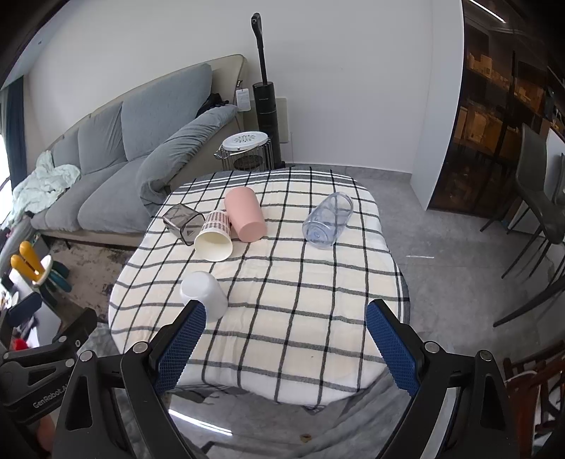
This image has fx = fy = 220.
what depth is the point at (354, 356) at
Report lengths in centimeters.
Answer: 26.8 centimeters
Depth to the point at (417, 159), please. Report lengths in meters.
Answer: 1.226 meters
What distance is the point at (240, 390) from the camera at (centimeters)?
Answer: 26.1 centimeters
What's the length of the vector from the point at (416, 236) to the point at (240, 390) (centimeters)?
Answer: 114.6 centimeters
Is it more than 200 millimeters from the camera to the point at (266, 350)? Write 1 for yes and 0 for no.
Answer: 1
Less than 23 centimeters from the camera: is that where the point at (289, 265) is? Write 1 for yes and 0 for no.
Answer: 0
